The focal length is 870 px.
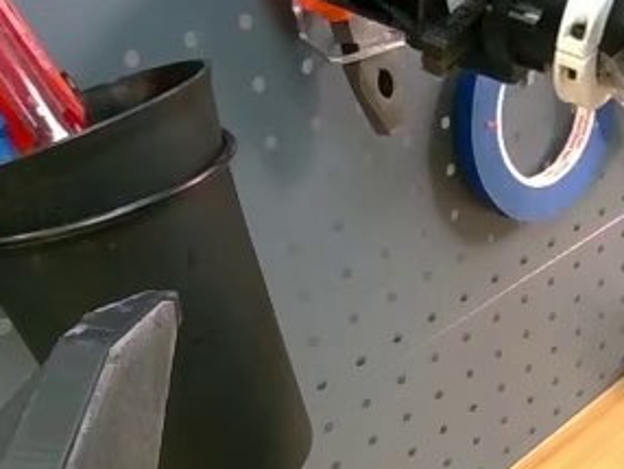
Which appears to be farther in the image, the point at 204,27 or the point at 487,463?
the point at 487,463

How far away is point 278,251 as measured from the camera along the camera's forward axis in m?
0.37

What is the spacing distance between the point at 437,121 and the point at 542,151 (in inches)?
3.31

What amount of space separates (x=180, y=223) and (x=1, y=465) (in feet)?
0.41

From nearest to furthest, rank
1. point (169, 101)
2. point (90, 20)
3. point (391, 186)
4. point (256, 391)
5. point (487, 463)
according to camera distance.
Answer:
point (169, 101) → point (256, 391) → point (90, 20) → point (391, 186) → point (487, 463)

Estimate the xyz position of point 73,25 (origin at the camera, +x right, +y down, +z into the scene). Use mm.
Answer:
(-79, -69, 290)

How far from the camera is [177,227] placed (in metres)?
0.21

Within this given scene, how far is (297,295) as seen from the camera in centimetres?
37.9

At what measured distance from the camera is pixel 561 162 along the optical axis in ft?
1.50

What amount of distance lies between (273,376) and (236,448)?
2.3 centimetres

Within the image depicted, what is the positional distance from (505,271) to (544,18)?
0.21 metres

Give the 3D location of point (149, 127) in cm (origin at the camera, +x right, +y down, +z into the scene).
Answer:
(-3.7, -2.4, 19.7)

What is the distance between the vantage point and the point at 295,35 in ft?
1.13

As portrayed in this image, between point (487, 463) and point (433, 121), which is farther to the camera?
point (487, 463)

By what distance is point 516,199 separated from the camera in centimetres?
43.3

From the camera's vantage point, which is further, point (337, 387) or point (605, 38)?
point (337, 387)

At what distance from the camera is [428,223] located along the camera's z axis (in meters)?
0.42

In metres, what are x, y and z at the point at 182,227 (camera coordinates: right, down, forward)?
(-0.031, -0.002, 0.207)

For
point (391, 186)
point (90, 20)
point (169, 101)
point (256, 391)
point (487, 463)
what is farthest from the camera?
point (487, 463)

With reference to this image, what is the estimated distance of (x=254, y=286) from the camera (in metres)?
0.23

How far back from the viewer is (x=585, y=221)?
504mm

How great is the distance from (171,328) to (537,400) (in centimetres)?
43.5

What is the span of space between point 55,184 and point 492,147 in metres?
0.27
